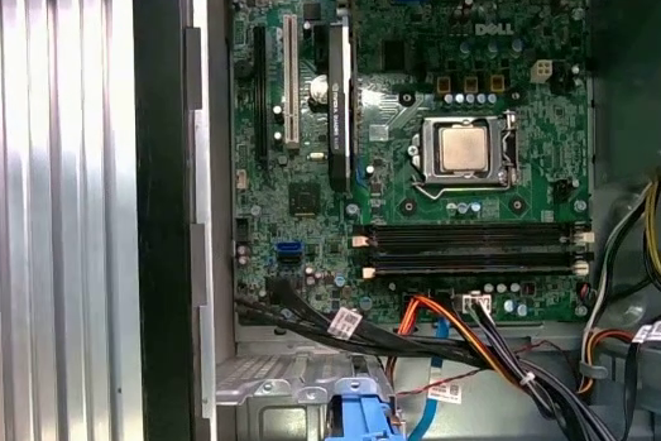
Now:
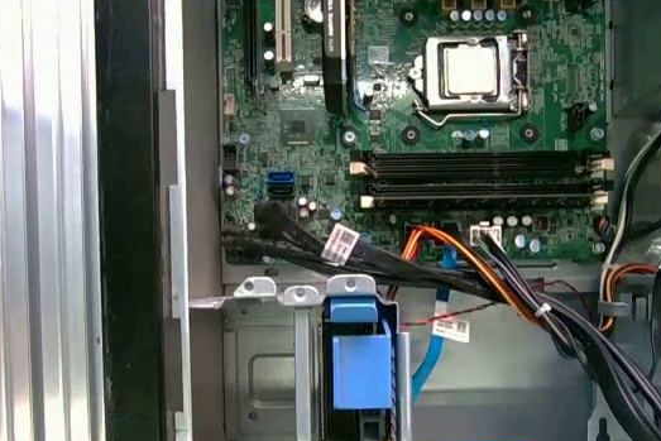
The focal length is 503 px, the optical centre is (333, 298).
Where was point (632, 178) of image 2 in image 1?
[611, 249]
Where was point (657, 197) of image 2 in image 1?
[636, 262]
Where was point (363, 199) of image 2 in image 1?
[365, 270]
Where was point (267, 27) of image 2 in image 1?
[276, 109]
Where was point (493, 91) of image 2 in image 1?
[484, 168]
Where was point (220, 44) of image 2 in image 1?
[233, 123]
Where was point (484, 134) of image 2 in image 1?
[476, 207]
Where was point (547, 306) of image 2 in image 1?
[531, 375]
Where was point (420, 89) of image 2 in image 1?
[417, 164]
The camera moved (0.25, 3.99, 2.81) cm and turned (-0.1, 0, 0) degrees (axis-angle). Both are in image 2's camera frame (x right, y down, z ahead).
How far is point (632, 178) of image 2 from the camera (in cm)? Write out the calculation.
Same point in image 1: (611, 249)
Lens distortion: small
With the camera's turn undone = (611, 249) rotated by (0.1, 0, 0) degrees = (611, 248)
Parallax in y = 248 - 178 = 70 px
Pixels from centre = 248 - 298 = -50 px
Depth = (focal length * move down - pixels from centre * move ahead) / parallax = (503 * 3.99 - (-50) * 2.81) / 70 = (2006.97 - (-140.5)) / 70 = 2147.47 / 70 = 30.7 cm
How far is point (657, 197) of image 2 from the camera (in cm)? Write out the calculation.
Same point in image 1: (636, 262)
Lens distortion: small
With the camera's turn undone = (636, 262) rotated by (0.1, 0, 0) degrees = (636, 261)
Parallax in y = 261 - 197 = 64 px
Pixels from centre = 261 - 298 = -37 px
Depth = (focal length * move down - pixels from centre * move ahead) / parallax = (503 * 3.99 - (-37) * 2.81) / 64 = (2006.97 - (-103.97)) / 64 = 2110.94 / 64 = 33.0 cm
